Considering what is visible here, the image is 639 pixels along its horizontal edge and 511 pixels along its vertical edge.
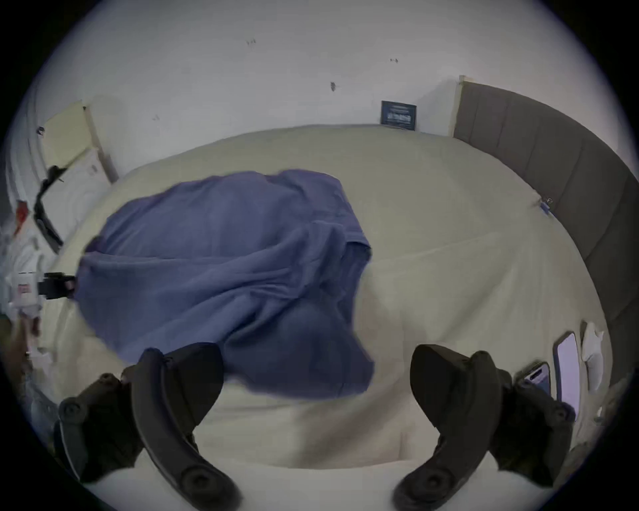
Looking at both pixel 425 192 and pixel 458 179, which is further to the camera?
pixel 458 179

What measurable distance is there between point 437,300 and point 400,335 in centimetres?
5.2

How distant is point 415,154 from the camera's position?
1.291ft

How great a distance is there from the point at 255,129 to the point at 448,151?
0.81 metres

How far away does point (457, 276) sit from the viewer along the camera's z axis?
0.17m

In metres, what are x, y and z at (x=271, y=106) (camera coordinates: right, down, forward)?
(-0.219, -0.675, 0.661)

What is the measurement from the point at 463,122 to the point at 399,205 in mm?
757

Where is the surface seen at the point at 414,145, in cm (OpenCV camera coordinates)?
(28.1, -32.9, 45.5)

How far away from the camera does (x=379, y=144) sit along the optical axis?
444mm

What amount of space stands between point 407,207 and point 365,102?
0.74 m

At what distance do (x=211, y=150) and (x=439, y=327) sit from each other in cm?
84.0

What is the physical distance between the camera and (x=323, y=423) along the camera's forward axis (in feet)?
0.33

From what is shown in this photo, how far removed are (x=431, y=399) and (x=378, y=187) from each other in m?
0.28

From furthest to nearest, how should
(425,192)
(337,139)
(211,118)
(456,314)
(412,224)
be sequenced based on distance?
(211,118)
(337,139)
(425,192)
(412,224)
(456,314)

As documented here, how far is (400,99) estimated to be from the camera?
607 mm

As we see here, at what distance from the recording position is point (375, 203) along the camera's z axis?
0.826 ft

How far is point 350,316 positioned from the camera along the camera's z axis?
0.15 meters

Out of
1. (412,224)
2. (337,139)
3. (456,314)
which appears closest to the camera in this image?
(456,314)

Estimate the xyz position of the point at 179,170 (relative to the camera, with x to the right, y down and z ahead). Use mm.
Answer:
(-464, -282, 472)

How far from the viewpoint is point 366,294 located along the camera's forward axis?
0.17 m

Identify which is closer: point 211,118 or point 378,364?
point 378,364

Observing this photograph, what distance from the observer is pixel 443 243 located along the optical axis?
7.67 inches
